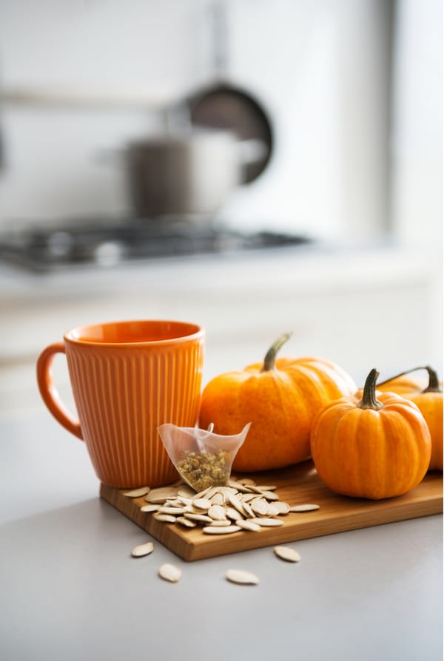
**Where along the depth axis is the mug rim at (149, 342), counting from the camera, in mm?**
Close to 769 mm.

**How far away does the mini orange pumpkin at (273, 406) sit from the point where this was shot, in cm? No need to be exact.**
The depth is 80 cm.

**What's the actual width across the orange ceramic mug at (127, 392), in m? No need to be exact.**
I'd say 0.10 m.

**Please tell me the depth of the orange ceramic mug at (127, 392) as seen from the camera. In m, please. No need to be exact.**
The orange ceramic mug at (127, 392) sits about 0.77 m away.

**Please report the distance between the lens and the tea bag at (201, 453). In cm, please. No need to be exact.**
It's roughly 77 cm from the lens.

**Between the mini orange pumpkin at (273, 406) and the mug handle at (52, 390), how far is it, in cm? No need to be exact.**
Estimated: 15 cm.

